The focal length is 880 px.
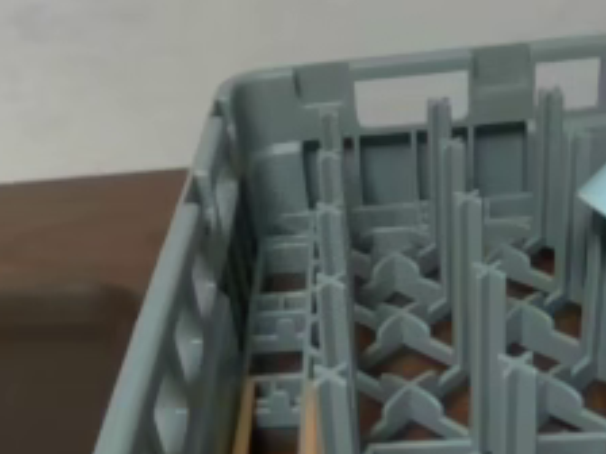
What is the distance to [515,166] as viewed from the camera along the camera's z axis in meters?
0.474

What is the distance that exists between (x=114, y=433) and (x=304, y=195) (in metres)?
0.287

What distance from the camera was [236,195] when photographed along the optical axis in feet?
1.389

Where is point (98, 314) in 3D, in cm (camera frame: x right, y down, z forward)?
(-10.8, 4.7, 45.8)

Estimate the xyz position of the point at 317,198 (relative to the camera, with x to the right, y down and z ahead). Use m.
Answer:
(0.008, -0.015, 0.503)

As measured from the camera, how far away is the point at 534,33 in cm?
58.9

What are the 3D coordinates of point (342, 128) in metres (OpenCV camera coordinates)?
(0.021, -0.053, 0.481)

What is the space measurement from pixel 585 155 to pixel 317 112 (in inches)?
5.48

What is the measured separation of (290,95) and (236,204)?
0.276ft

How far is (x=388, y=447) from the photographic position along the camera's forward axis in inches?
12.95

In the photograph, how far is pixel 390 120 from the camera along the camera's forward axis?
1.588 ft

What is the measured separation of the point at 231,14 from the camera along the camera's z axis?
58.7 cm

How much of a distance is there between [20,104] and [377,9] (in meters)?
0.256

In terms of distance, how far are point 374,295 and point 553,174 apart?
114 mm

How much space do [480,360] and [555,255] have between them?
0.481 feet

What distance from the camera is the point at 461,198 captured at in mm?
336

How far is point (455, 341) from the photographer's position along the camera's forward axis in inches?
14.54

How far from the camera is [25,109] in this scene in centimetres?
62.0
